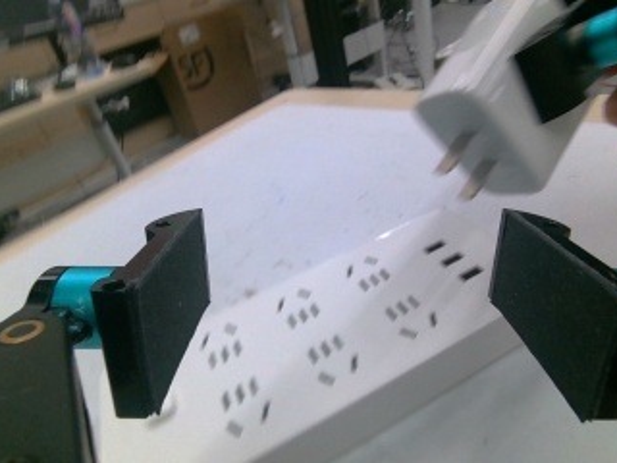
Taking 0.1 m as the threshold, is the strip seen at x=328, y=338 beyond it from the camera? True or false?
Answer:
True.
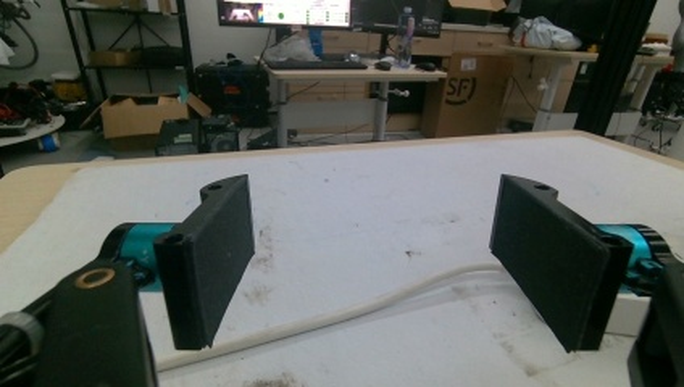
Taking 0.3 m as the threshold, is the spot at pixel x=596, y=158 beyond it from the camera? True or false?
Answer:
True.
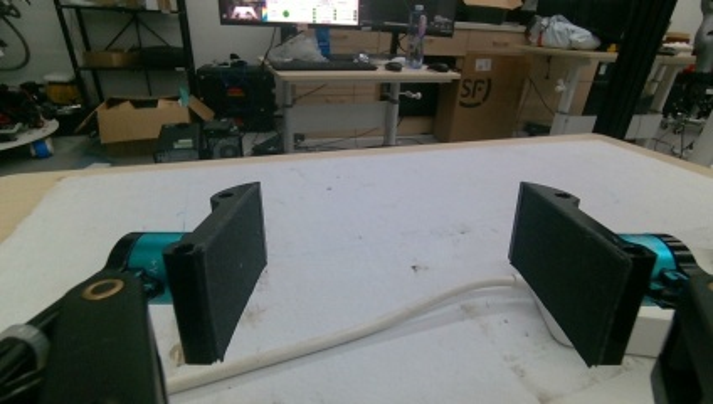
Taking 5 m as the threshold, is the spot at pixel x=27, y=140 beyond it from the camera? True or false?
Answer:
False.
